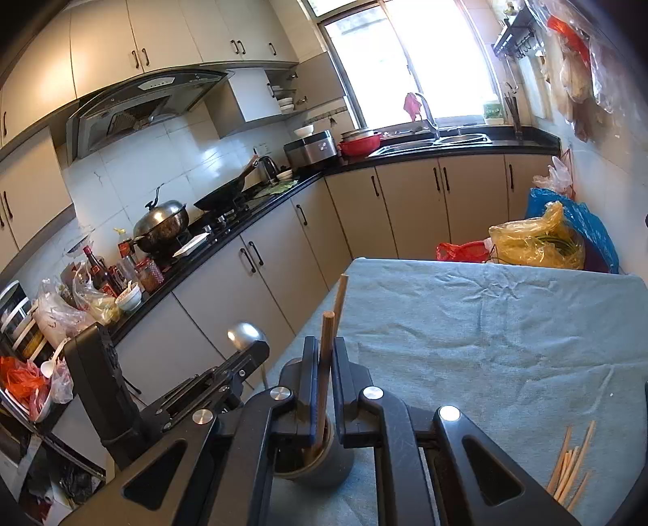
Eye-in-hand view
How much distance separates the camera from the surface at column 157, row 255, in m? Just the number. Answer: 0.952
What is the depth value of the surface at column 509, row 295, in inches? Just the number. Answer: 12.4
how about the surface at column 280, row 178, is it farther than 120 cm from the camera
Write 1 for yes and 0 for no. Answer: 1
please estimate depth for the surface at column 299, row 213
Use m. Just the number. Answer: 1.326
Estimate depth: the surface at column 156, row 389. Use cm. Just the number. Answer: 71.7
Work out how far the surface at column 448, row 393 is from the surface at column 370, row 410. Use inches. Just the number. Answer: 9.4
